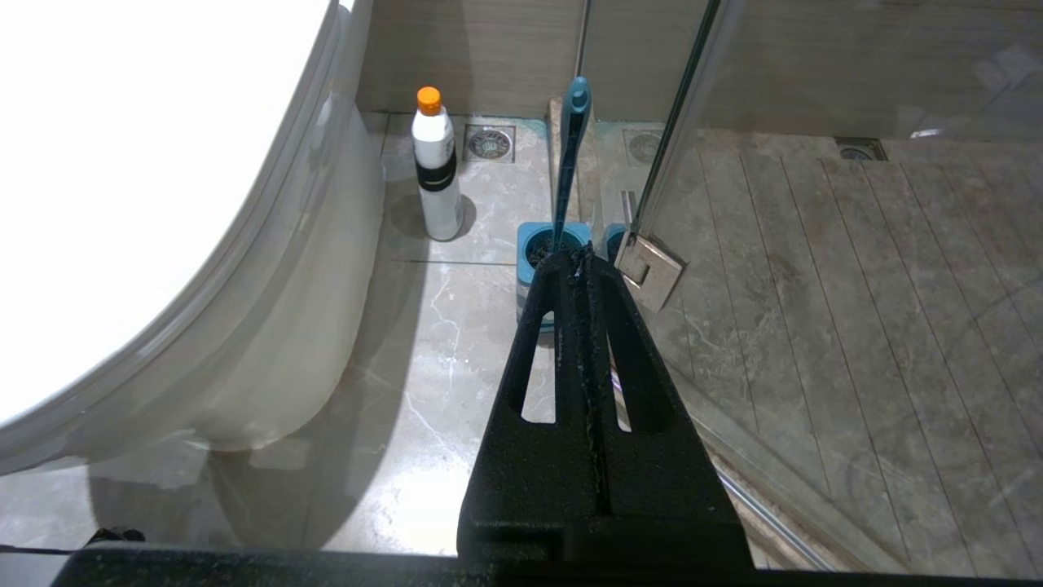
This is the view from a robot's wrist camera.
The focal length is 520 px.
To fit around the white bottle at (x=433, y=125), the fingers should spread 5.6 cm.
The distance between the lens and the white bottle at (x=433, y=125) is 67.5 cm.
